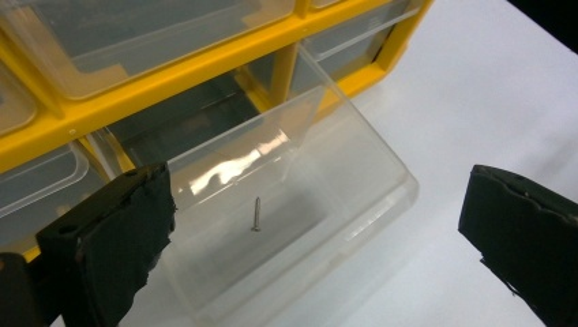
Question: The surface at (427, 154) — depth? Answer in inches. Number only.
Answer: 11.0

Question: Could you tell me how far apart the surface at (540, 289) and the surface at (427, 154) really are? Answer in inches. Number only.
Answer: 9.0

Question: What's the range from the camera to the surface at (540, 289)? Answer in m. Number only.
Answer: 0.065

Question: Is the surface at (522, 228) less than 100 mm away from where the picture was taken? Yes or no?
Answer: Yes

